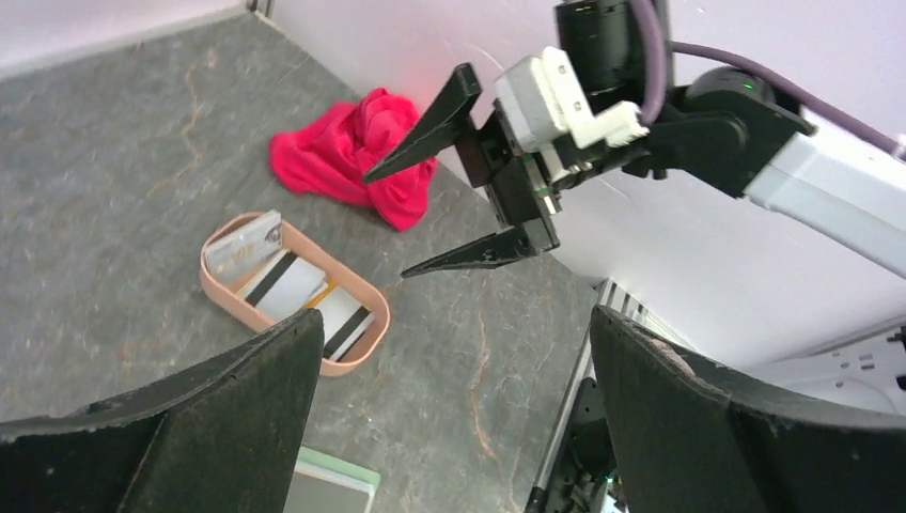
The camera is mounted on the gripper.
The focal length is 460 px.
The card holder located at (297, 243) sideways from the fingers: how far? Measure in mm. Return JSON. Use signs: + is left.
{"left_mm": 173}
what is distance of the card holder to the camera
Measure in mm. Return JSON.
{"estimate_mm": 500}
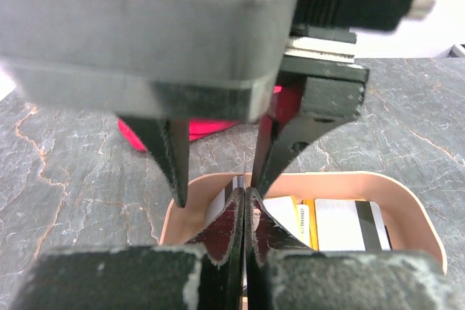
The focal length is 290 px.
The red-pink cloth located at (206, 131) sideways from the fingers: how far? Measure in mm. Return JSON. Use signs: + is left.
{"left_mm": 45}
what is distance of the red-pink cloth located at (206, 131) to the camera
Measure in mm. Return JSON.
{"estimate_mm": 325}
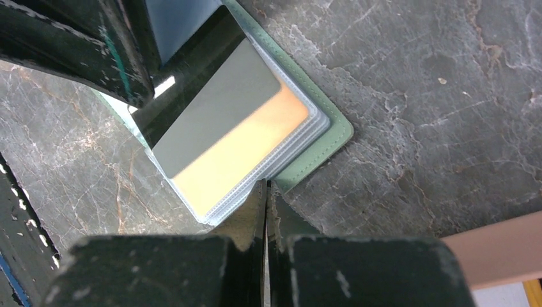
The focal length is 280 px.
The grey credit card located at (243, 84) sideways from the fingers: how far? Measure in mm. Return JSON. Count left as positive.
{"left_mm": 11}
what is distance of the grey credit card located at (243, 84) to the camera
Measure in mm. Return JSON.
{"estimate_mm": 137}
